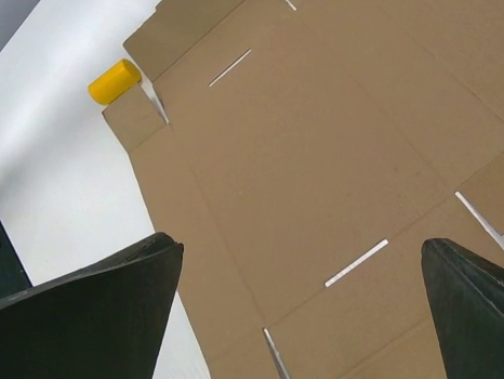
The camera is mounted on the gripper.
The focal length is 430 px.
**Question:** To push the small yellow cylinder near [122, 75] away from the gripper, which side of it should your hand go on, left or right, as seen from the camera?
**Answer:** right

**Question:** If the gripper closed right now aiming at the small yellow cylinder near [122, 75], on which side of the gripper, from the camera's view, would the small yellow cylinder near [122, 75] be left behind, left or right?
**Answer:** left

